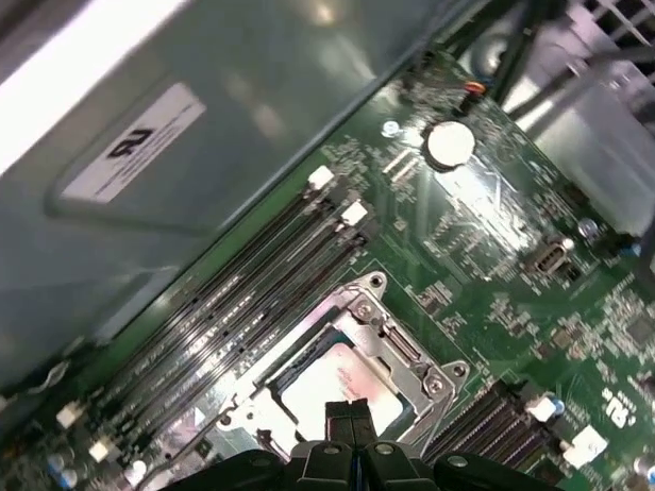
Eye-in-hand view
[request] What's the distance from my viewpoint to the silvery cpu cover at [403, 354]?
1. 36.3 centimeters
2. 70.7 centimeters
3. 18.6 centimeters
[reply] 3. 18.6 centimeters
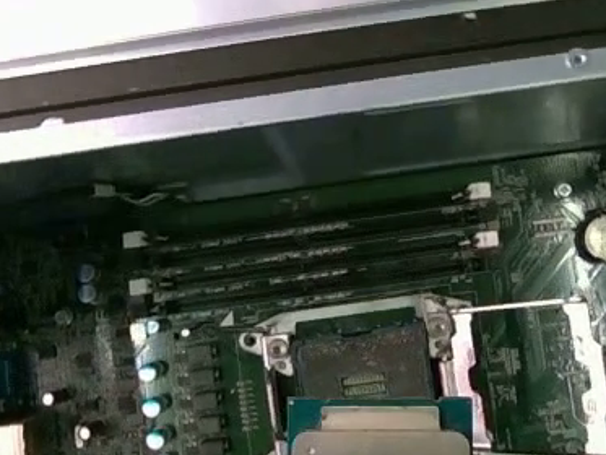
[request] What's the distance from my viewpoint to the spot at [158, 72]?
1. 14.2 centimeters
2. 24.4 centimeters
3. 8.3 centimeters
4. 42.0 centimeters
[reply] 1. 14.2 centimeters
